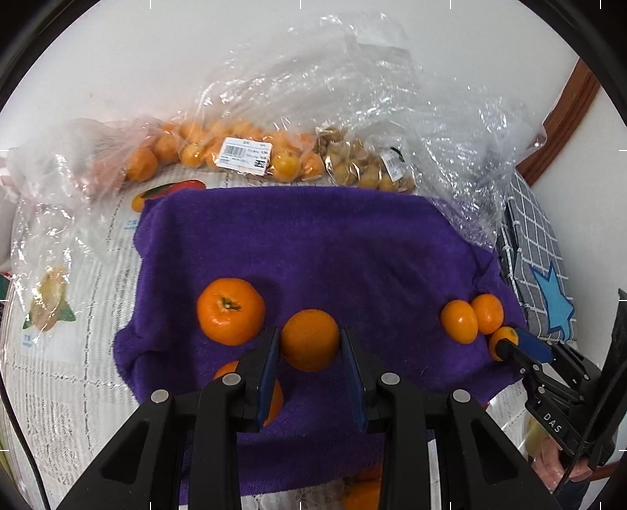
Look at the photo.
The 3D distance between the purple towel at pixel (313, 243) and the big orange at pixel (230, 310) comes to 10.4 cm.
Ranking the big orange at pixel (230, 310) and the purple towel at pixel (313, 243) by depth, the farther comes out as the purple towel.
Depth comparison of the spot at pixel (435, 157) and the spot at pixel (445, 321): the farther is the spot at pixel (435, 157).
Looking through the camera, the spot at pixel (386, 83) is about 21.1 cm away.
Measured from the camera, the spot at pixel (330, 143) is 25.9 cm away.
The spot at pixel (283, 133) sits 23.6 cm from the camera.
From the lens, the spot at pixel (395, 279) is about 20.5 cm away.
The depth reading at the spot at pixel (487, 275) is 20.1 cm.
